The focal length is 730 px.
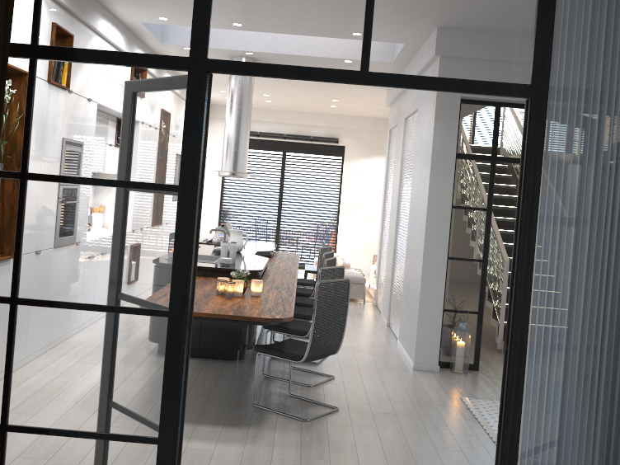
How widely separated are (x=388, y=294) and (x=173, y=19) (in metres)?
7.11

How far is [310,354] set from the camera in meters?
5.37

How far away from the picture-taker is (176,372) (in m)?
3.00

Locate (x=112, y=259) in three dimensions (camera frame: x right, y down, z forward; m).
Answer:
(-0.81, 0.11, 2.99)

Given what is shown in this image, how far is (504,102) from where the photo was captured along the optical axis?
23.9 ft

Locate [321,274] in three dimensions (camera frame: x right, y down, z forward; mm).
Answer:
(94, 358, 6231)

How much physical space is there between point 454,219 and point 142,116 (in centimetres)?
491

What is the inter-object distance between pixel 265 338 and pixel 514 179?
35.4ft

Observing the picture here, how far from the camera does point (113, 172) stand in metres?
2.97

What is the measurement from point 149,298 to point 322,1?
4.60ft

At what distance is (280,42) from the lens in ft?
9.65

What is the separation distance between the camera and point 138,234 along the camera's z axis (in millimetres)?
2981

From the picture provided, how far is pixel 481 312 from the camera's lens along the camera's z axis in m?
7.40

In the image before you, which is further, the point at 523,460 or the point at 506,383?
the point at 506,383

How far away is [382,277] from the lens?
35.5 ft

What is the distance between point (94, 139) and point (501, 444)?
81.6 inches

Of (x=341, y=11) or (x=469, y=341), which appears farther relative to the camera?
(x=469, y=341)

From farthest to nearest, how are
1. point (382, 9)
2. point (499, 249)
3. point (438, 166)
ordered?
point (499, 249) → point (438, 166) → point (382, 9)

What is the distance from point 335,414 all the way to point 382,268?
5394mm

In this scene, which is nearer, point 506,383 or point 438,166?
point 506,383

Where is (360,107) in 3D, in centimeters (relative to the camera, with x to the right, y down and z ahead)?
(97, -239, 1388)

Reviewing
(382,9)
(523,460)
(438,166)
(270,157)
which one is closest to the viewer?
(523,460)

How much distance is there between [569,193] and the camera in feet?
8.90
